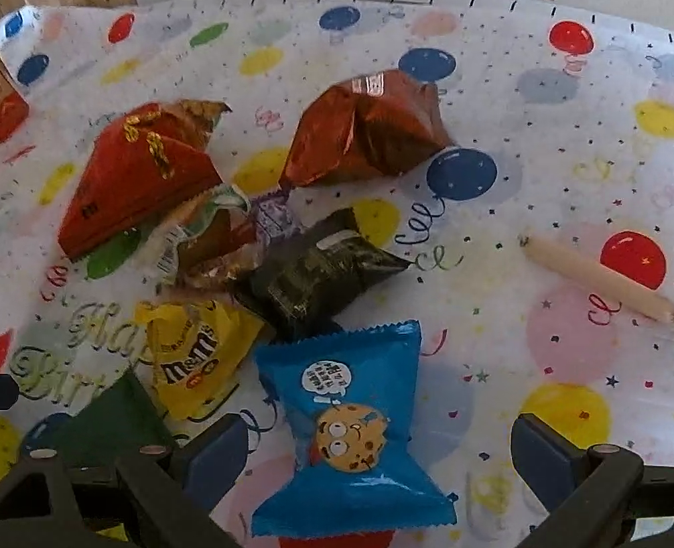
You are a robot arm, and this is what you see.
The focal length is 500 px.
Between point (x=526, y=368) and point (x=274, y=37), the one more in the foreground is point (x=526, y=368).
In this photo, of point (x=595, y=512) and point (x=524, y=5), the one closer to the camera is point (x=595, y=512).
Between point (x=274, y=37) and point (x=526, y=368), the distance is three hundred seventy-two millimetres.
